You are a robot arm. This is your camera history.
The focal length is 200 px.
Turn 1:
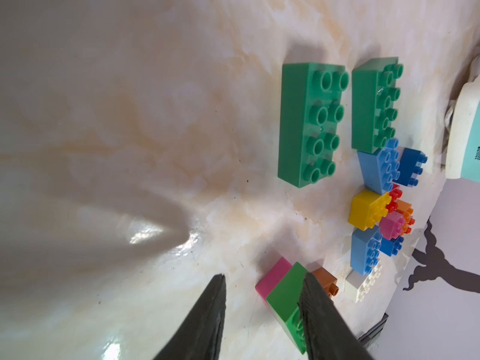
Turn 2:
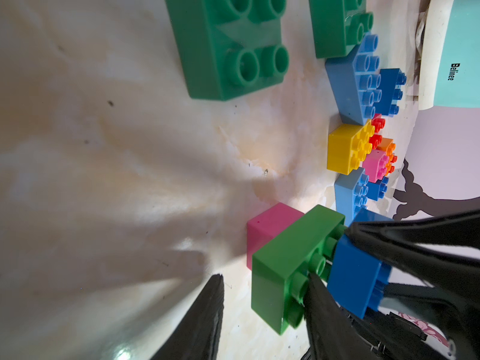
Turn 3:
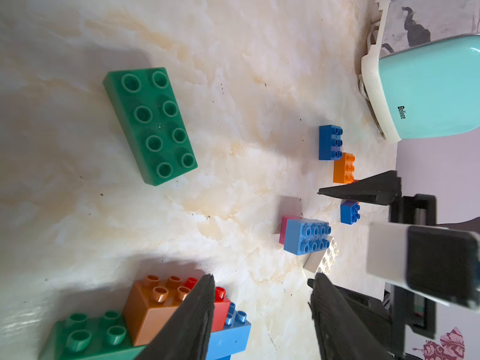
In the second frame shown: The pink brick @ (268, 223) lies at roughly 11 centimetres from the camera.
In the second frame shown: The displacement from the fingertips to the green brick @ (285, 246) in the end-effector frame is 1 centimetre right, 2 centimetres up and 1 centimetre forward.
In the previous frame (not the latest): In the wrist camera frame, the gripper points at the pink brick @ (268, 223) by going up.
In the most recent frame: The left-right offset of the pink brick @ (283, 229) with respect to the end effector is 3 centimetres right.
